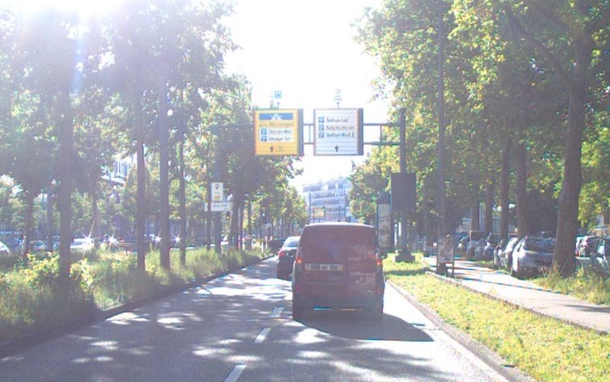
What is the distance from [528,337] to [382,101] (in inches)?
2203

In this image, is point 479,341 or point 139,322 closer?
point 479,341

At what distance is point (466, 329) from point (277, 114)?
42.1m

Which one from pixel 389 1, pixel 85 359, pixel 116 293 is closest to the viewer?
pixel 85 359

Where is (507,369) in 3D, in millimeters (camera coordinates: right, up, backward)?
(2314, -1941, -13438)

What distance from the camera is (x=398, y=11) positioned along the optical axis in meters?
43.1

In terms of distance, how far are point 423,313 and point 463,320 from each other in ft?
17.7

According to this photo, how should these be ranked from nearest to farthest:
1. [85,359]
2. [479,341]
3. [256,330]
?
[85,359], [479,341], [256,330]

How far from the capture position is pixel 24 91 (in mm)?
23912

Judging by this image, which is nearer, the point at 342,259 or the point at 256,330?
the point at 256,330

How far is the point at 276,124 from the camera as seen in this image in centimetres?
6002

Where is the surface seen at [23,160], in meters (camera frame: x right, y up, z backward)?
(-15.34, 1.59, -65.74)

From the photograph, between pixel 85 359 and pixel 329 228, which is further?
pixel 329 228

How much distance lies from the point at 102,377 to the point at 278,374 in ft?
6.38

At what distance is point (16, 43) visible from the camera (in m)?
23.3

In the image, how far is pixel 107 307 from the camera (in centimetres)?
2268

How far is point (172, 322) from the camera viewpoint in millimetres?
21662

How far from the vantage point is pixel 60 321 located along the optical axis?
18.7m

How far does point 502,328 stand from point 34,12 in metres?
10.0

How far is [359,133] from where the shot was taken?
5950 cm

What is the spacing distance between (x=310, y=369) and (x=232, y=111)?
42075mm

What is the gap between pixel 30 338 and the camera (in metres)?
16.4

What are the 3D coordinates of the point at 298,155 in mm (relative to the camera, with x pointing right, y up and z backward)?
(-355, 1812, -65337)
